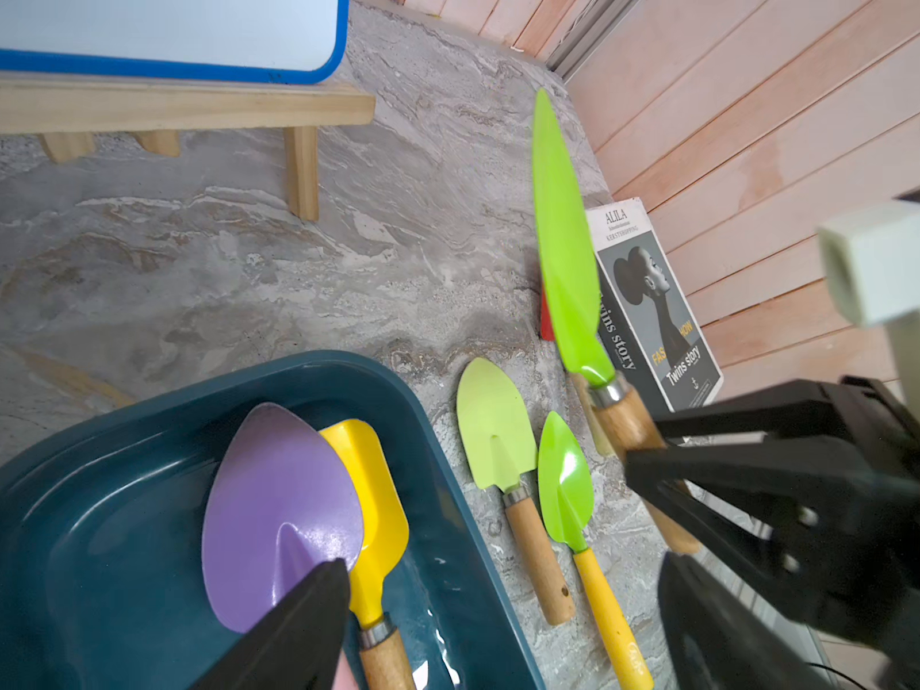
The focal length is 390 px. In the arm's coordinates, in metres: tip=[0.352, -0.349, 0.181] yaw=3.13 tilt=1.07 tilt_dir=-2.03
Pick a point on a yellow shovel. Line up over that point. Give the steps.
Yellow shovel: pixel (351, 437)
Going straight down, the gripper lands at: (315, 560)
Offset right in the image ≈ -0.003 m
Offset up in the image ≈ 0.056 m
Image right, in the arm's axes = (cos(yaw), sin(yaw)) = (cos(3.13), sin(3.13)) = (-1.000, 0.012)
Image up, in the arm's axes = (-sin(yaw), cos(yaw)) = (-0.012, -1.000)
Move = offset right × image right + offset up × image up = -0.003 × (-1.000, 0.012) + 0.056 × (-0.012, -1.000) = (0.002, -0.056) m
New position = tip + move = (0.352, -0.349) + (0.002, -0.056) = (0.354, -0.405) m
Distance to move = √(0.002² + (-0.056)²) = 0.056 m
Lined up before moving (within 0.02 m)? 0.056 ≥ 0.02, so no
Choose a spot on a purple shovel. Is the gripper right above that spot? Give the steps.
Purple shovel: pixel (282, 516)
Going straight down, the gripper lands at: (315, 560)
Offset right in the image ≈ -0.025 m
Offset up in the image ≈ 0.019 m
Image right, in the arm's axes = (cos(yaw), sin(yaw)) = (cos(3.13), sin(3.13)) = (-1.000, 0.012)
Image up, in the arm's axes = (-sin(yaw), cos(yaw)) = (-0.012, -1.000)
Move = offset right × image right + offset up × image up = -0.025 × (-1.000, 0.012) + 0.019 × (-0.012, -1.000) = (0.025, -0.019) m
New position = tip + move = (0.352, -0.349) + (0.025, -0.019) = (0.377, -0.368) m
Distance to move = √(0.025² + (-0.019)²) = 0.031 m
Lined up (within 0.02 m)? 0.031 ≥ 0.02, so no
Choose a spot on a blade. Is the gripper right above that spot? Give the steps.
Blade: pixel (566, 492)
Going straight down, the gripper lands at: (315, 560)
Offset right in the image ≈ 0.203 m
Offset up in the image ≈ 0.047 m
Image right, in the arm's axes = (cos(yaw), sin(yaw)) = (cos(3.13), sin(3.13)) = (-1.000, 0.012)
Image up, in the arm's axes = (-sin(yaw), cos(yaw)) = (-0.012, -1.000)
Move = offset right × image right + offset up × image up = 0.203 × (-1.000, 0.012) + 0.047 × (-0.012, -1.000) = (-0.204, -0.045) m
New position = tip + move = (0.352, -0.349) + (-0.204, -0.045) = (0.148, -0.394) m
Distance to move = √((-0.204)² + (-0.045)²) = 0.209 m
Lined up (within 0.02 m)? 0.209 ≥ 0.02, so no
